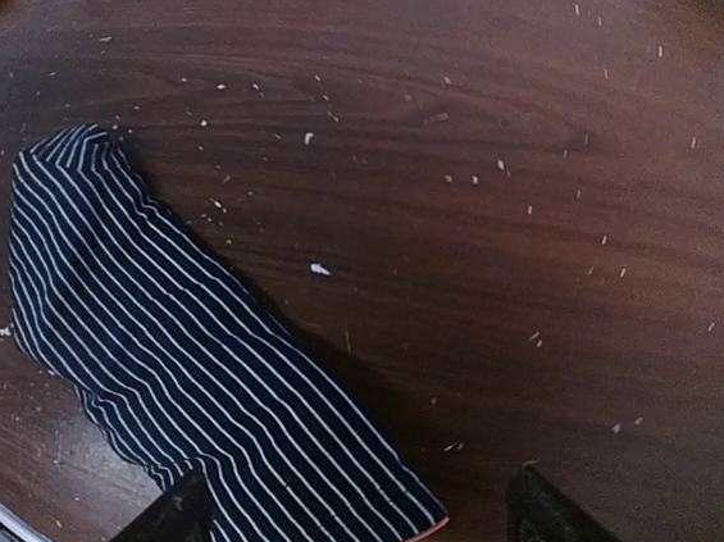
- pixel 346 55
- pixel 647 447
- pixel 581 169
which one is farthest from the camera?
pixel 346 55

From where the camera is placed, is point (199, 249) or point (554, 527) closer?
point (554, 527)

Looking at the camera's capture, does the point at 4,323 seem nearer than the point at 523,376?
No

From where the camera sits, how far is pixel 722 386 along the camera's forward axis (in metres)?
0.16

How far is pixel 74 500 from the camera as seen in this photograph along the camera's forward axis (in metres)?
0.17

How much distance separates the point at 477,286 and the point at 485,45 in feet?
0.46

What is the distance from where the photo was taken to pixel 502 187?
0.637 ft

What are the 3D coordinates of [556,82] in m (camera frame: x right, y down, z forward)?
(0.108, -0.103, 0.208)

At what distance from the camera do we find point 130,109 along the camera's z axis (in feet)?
0.74

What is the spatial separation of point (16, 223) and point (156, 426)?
130 millimetres

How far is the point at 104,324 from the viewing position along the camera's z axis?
0.554 feet

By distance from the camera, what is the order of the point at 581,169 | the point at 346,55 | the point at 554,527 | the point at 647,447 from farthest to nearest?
the point at 346,55 → the point at 581,169 → the point at 647,447 → the point at 554,527

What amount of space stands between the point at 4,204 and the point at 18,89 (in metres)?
0.11

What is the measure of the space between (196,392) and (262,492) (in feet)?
0.16

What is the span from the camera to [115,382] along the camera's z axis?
165 mm

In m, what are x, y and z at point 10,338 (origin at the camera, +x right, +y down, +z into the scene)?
(-0.204, 0.041, 0.194)

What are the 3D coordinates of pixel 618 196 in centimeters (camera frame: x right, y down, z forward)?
(12.8, -3.6, 18.9)

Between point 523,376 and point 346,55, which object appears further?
point 346,55

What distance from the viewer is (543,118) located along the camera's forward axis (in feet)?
0.67

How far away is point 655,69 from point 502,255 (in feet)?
0.56

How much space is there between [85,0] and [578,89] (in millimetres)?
385

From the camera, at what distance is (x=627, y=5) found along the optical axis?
0.733 ft

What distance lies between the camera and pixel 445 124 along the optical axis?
0.20 meters
